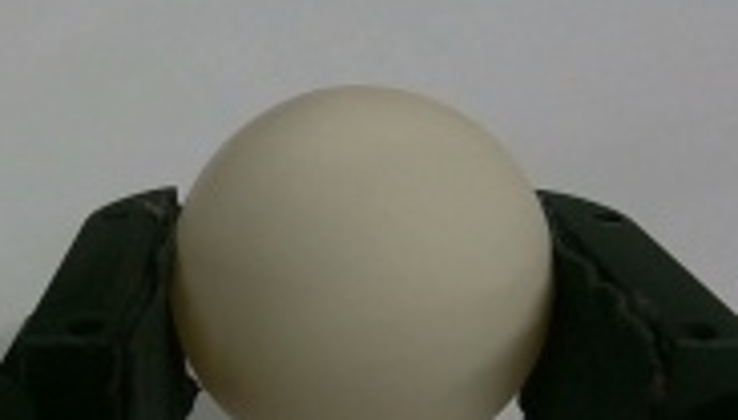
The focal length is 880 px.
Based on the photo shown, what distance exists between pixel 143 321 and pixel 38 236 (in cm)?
10.3

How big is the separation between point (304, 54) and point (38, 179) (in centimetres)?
7.1

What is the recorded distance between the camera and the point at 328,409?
0.084 m

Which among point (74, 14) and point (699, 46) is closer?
point (74, 14)

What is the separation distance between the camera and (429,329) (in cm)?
8.1

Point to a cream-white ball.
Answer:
(360, 276)

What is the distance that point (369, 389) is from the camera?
8.3cm

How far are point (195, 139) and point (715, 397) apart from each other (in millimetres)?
142

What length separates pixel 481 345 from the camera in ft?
0.275

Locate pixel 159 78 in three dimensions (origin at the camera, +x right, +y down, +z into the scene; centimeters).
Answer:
(-4.9, -3.1, 20.2)

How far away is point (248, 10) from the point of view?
0.221 m

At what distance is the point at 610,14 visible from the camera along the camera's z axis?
24.1 centimetres

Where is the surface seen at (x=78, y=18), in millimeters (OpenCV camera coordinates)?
(-72, -47, 209)

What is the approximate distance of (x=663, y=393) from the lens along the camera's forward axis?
0.071 meters

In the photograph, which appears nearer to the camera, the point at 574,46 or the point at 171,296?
the point at 171,296

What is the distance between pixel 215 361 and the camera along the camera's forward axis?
0.088 m

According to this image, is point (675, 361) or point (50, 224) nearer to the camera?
point (675, 361)
